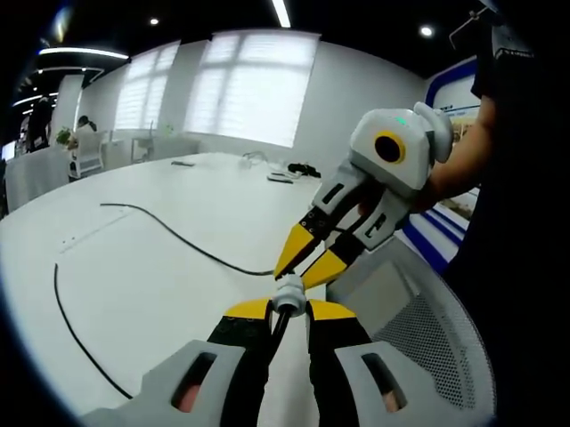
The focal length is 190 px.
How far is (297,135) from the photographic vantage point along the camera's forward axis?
7.318 feet

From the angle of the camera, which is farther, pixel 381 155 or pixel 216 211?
pixel 216 211

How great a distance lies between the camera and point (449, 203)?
3.950ft

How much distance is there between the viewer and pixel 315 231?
6.40 inches

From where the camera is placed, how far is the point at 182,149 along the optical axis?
66.33 inches

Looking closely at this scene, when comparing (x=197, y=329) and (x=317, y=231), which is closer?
(x=317, y=231)

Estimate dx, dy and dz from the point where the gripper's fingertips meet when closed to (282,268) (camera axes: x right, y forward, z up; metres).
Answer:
(-0.008, 0.041, 0.013)

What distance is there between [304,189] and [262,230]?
662mm

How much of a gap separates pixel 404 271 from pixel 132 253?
0.52 meters

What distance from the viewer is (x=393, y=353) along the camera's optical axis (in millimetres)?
48

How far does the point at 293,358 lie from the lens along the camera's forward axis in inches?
8.17

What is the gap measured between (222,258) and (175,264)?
0.10 meters

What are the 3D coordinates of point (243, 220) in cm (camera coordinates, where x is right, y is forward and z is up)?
(-13.9, 57.6, -1.6)

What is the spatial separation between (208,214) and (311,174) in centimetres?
131.3

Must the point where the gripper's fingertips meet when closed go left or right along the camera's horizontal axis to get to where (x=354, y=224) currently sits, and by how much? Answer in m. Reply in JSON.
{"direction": "right", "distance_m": 0.057}

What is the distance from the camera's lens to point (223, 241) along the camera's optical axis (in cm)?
44.4

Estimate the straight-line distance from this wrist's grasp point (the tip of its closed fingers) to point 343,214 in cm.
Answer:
10.2

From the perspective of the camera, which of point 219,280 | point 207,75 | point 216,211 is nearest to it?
point 219,280

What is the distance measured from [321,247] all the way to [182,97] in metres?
3.33

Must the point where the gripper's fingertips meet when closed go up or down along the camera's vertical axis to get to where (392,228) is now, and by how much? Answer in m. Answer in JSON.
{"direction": "up", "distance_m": 0.047}

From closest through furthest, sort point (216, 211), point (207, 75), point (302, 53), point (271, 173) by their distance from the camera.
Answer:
point (216, 211)
point (271, 173)
point (302, 53)
point (207, 75)

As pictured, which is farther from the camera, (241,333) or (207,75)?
(207,75)

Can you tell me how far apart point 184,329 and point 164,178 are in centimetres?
82.0

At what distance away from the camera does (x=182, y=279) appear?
0.29m

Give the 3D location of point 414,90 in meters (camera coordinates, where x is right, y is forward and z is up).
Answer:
(1.652, 1.634, 1.632)

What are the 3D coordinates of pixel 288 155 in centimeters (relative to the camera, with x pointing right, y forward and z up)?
(-0.1, 234.2, 77.0)

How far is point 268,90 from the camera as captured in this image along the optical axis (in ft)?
7.02
